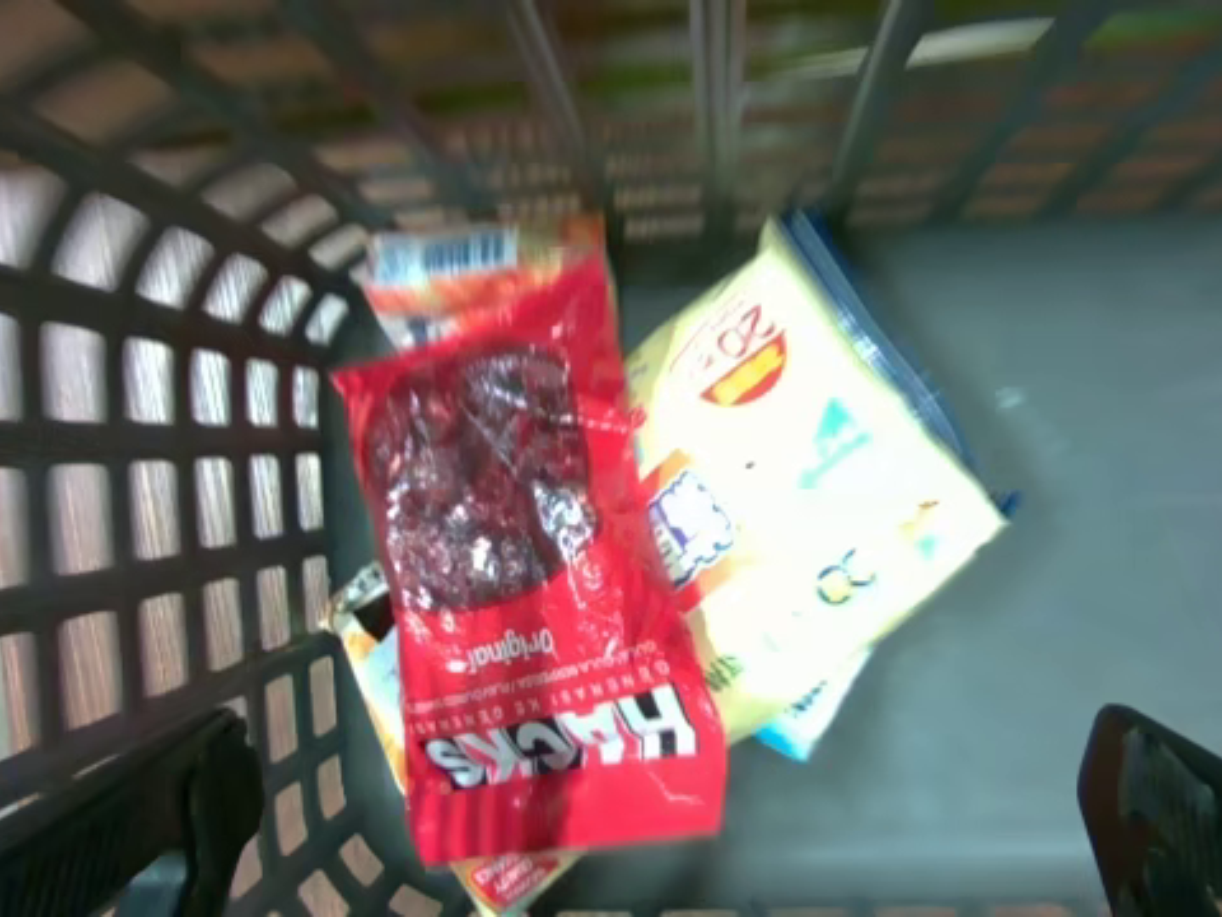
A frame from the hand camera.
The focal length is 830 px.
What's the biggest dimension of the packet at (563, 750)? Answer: Roughly 15.8 cm.
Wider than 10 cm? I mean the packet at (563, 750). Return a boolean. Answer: False
